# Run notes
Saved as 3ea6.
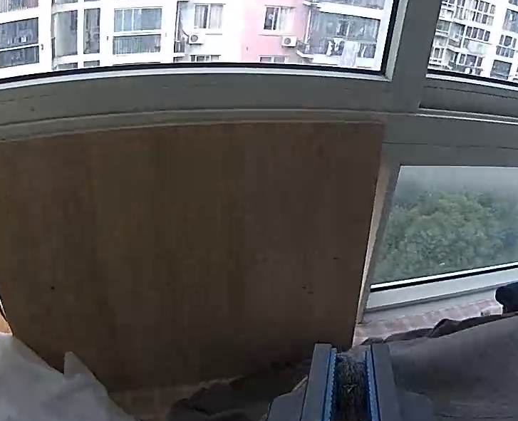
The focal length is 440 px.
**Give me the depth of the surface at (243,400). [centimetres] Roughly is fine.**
62 cm.

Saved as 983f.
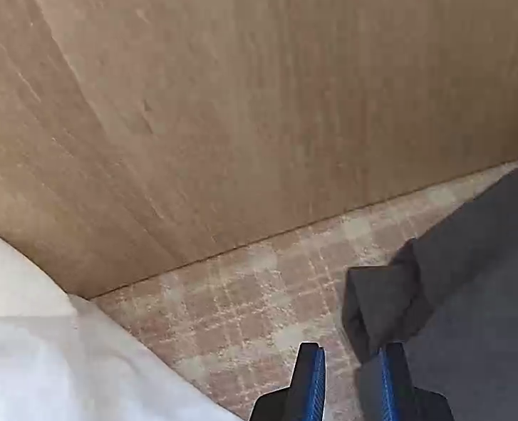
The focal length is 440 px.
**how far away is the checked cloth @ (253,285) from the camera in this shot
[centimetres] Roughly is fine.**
19 cm.

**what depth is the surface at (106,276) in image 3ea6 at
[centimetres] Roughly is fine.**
57 cm.

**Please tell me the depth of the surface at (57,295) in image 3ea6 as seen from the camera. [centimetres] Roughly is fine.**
56 cm.

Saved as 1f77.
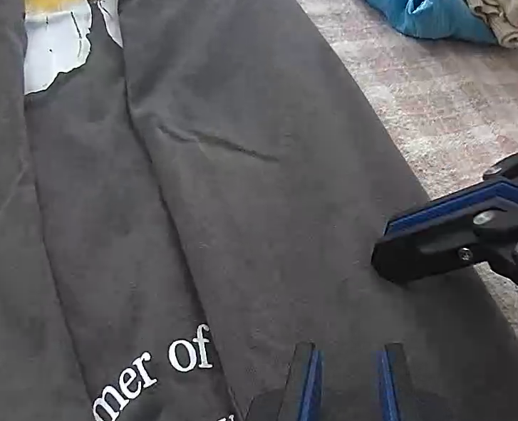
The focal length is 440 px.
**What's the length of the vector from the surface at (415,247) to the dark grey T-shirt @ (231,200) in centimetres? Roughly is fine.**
7 cm.

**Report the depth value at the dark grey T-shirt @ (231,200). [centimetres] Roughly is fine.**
17 cm.

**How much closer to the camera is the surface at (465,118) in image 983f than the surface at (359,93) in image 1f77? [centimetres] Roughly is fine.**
3 cm.

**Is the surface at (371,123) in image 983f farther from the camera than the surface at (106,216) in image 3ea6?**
No.

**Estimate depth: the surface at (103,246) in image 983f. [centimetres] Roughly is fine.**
19 cm.

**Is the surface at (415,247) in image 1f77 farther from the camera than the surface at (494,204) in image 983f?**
No.

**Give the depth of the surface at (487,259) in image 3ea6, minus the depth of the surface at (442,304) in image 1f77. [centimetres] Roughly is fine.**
75 cm.

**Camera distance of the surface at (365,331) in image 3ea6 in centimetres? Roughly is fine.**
77 cm.

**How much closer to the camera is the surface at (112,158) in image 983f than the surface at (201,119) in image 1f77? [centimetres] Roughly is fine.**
3 cm.

